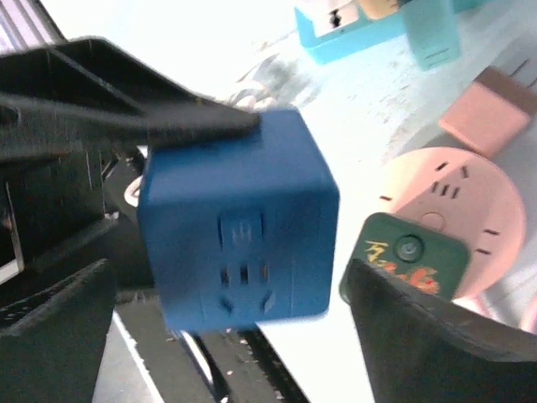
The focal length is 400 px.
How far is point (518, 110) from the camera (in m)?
0.239
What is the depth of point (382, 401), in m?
0.115
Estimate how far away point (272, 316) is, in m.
0.140
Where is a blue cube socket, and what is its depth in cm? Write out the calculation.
Pixel: (239, 199)
Endpoints: (148, 251), (338, 200)
Span in pixels = sqrt((338 - 148)^2 + (251 - 200)^2) = 197 px
True span ≈ 5.8 cm
Depth = focal length * true span / span in pixels = 400 * 5.8 / 197 = 11.8 cm
